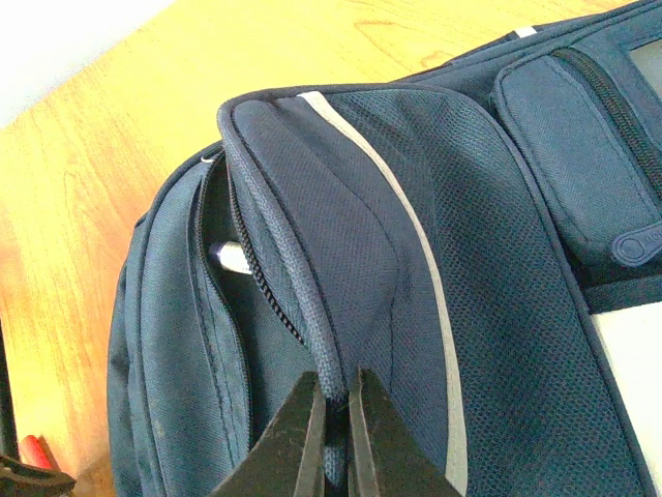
The depth of the pen located at (x=230, y=254) is 18.2 centimeters.
The depth at pixel (x=43, y=176) is 50.9 centimeters.
Along the camera's viewing axis, pixel (x=288, y=125) is 14.7 centimeters out.
